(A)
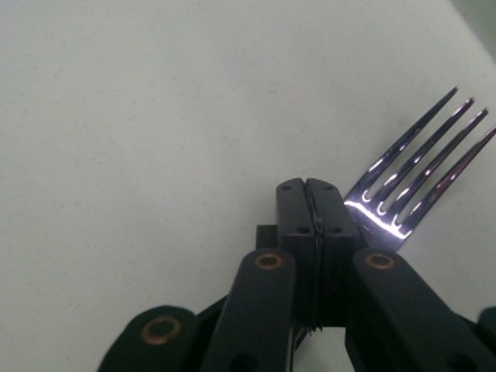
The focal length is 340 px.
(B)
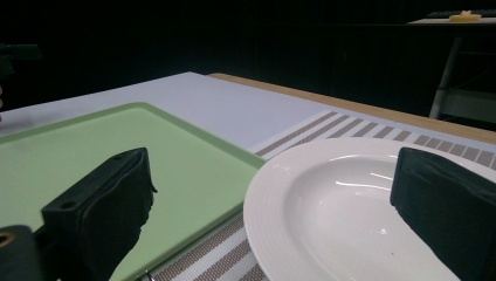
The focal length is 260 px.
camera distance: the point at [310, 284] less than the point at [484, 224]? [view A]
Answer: yes
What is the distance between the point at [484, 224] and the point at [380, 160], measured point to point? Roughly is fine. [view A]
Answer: roughly 4 cm
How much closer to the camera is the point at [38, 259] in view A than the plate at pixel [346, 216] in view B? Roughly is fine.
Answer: 10 cm
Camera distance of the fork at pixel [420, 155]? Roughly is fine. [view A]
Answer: roughly 11 cm
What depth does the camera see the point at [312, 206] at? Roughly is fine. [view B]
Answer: roughly 22 cm
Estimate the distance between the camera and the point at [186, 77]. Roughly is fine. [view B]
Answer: roughly 72 cm
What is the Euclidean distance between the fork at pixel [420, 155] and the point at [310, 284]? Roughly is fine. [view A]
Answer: roughly 7 cm
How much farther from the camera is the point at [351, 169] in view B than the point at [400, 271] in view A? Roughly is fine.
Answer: 19 cm
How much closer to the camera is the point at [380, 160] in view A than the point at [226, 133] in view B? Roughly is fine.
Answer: 27 cm
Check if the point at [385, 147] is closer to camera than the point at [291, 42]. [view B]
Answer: yes
